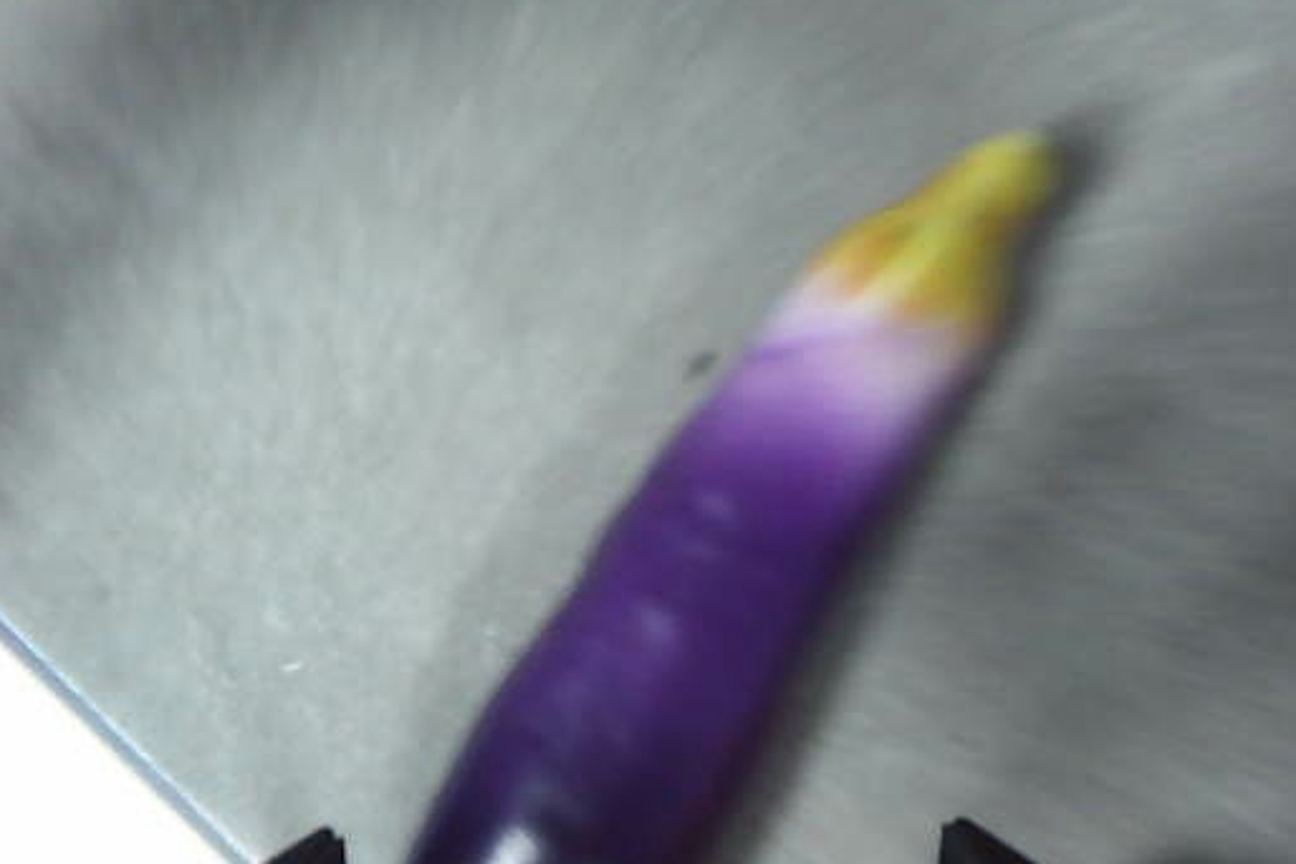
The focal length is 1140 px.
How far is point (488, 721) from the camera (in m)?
0.199
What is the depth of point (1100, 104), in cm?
19.4
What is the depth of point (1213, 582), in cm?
19.1
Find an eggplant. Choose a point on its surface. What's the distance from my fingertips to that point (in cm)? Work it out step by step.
Where the fingertips would meet: at (650, 861), depth ~ 12.3 cm
Eggplant: at (673, 670), depth ~ 18.6 cm
Forward = object depth - fingertip depth = 18.6 - 12.3 = 6.3 cm
Right of the fingertips ~ 0.4 cm
Down from the fingertips ~ -1.6 cm
Distance = sqrt(forward**2 + right**2 + down**2) = sqrt(6.3**2 + 0.4**2 + (-1.6)**2) = 6.5 cm
